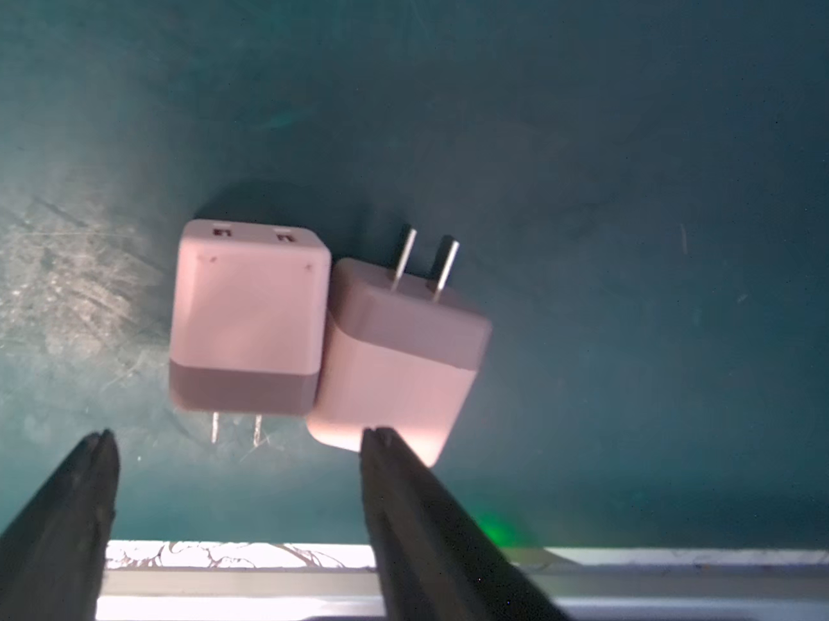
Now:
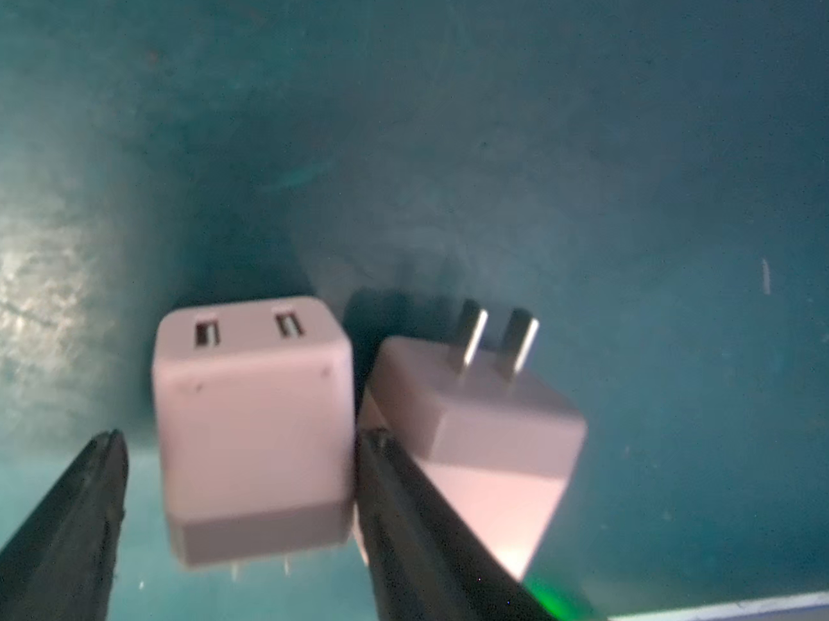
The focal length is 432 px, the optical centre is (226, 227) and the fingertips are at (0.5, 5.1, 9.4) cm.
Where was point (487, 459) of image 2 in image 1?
[407, 344]
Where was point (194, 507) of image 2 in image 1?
[193, 357]
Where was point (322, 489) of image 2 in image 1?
[295, 363]
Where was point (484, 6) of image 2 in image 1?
out of view
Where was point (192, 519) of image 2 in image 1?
[190, 365]
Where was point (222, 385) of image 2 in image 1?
[231, 261]
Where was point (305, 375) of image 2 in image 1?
[293, 266]
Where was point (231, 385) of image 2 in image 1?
[237, 262]
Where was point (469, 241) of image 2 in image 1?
[419, 184]
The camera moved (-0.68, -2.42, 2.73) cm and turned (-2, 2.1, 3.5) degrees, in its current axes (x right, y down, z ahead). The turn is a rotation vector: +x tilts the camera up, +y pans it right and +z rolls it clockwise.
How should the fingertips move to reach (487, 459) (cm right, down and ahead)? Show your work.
Match in image 1: (407, 344)
Lens distortion: small
Corrected for the turn = (407, 344) rotated by (2, -2.1, -3.5) degrees = (393, 316)
Disparity in y = 316 - 459 = -143 px
Pixels from centre = 316 - 227 = 89 px
Depth = (focal length · move down - pixels from centre · move ahead) / disparity = (432 · (-2.42) - 89 · 2.73) / (-143) = (-1045.44 - 242.97) / (-143) = -1288.41 / (-143) = 9.0 cm
Right of the camera ≈ 5.4 cm
Down from the camera ≈ 4.5 cm
Offset = (right, down, depth) - fingertips = (5.4, 4.5, 9.0) - (0.5, 5.1, 9.4) = (4.9, -0.6, -0.4) cm
If I closed now, would that point be between the fingertips? maybe
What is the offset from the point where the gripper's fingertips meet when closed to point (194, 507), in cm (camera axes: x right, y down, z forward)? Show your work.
Match in image 1: (193, 357)
Lens distortion: small
Corrected for the turn = (193, 357) rotated by (2, -2.1, -3.5) degrees = (185, 343)
Disparity in y = 343 - 507 = -164 px
Pixels from centre = 343 - 227 = 116 px
Depth = (focal length · move down - pixels from centre · move ahead) / disparity = (432 · (-2.42) - 116 · 2.73) / (-164) = (-1045.44 - 316.68) / (-164) = -1362.12 / (-164) = 8.3 cm
Right of the camera ≈ -0.6 cm
Down from the camera ≈ 5.1 cm
Offset = (right, down, depth) - fingertips = (-0.6, 5.1, 8.3) - (0.5, 5.1, 9.4) = (-1.1, 0.0, -1.1) cm
If I closed now, would that point be between the fingertips? yes
